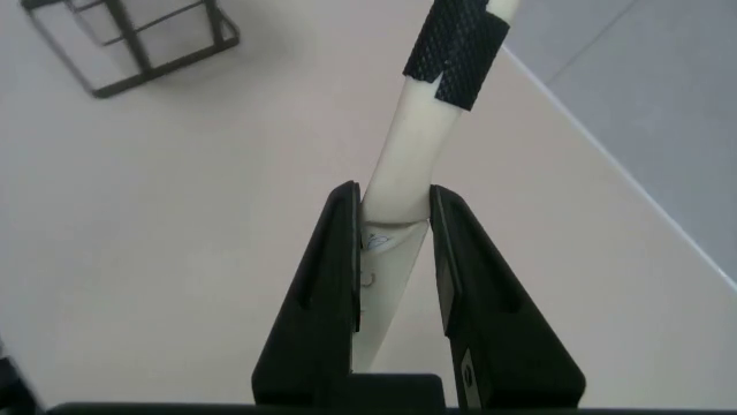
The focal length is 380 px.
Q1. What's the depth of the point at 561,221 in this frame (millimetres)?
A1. Approximately 456 millimetres

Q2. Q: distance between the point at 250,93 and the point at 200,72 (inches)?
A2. Approximately 2 inches

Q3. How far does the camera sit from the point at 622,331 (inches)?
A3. Approximately 16 inches

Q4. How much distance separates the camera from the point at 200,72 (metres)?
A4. Approximately 0.39 metres

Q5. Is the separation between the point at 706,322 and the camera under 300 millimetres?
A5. No

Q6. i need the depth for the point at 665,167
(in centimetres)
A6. Approximately 44 centimetres

